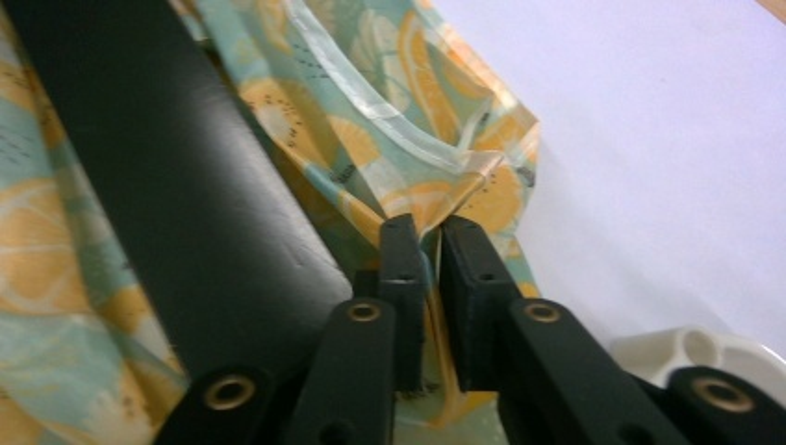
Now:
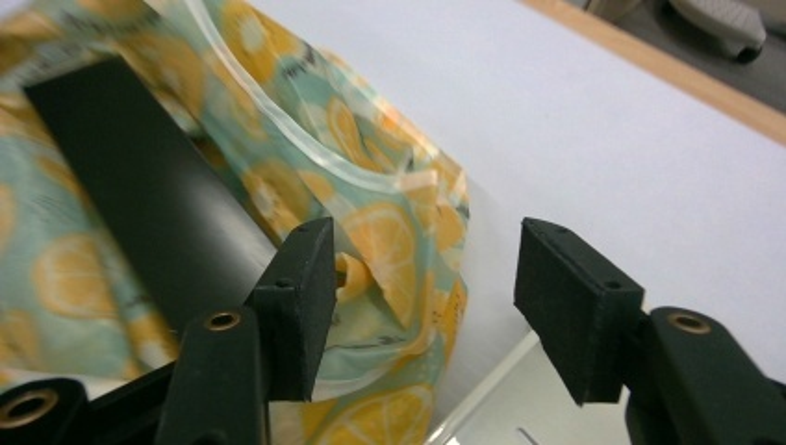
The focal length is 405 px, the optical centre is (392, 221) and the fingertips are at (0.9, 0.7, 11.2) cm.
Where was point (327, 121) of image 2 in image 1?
[398, 44]
